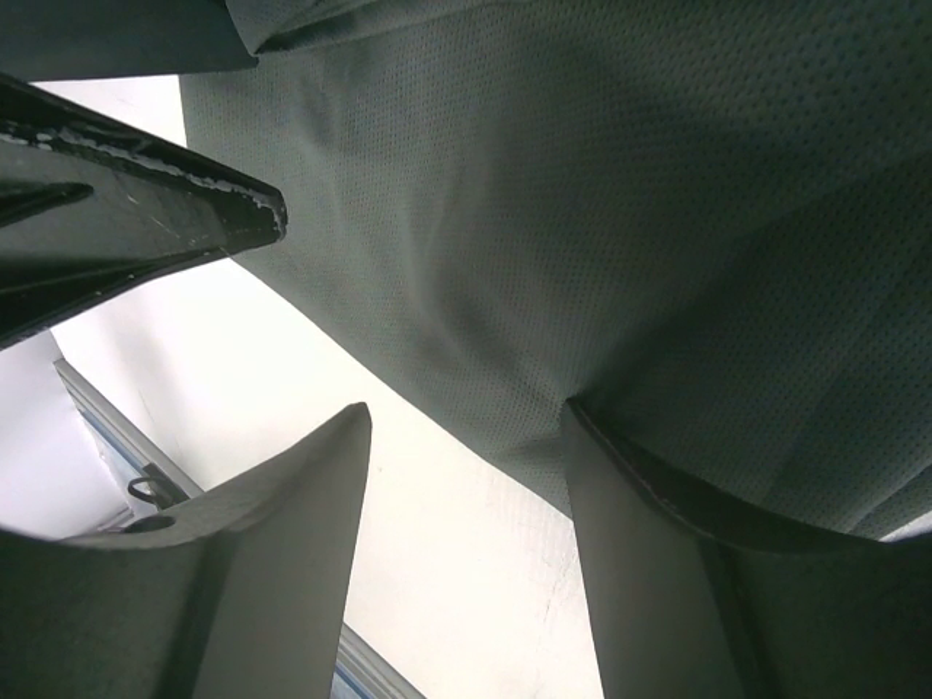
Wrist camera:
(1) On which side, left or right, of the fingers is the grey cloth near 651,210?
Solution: right
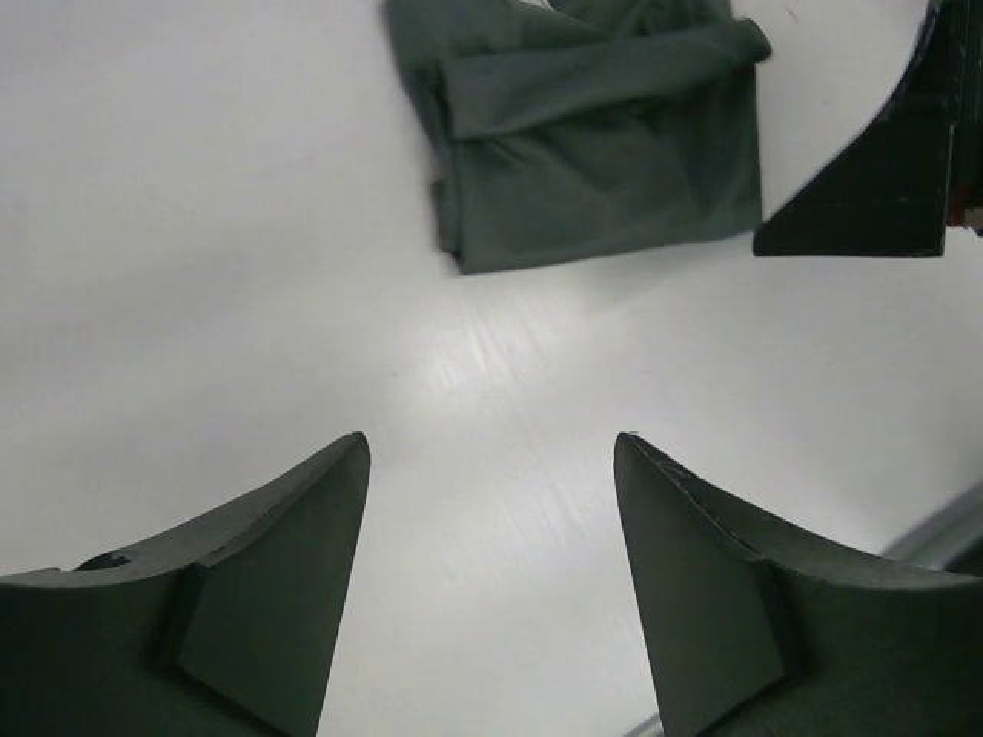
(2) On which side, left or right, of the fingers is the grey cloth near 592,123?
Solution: right
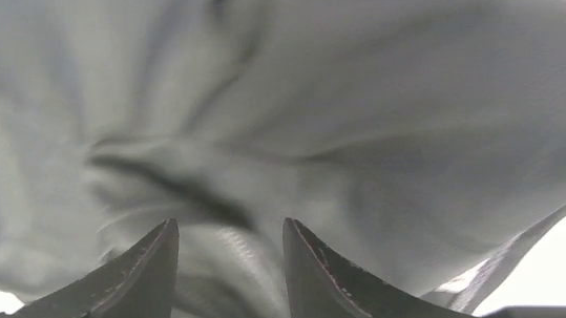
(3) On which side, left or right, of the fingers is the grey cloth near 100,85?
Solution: left
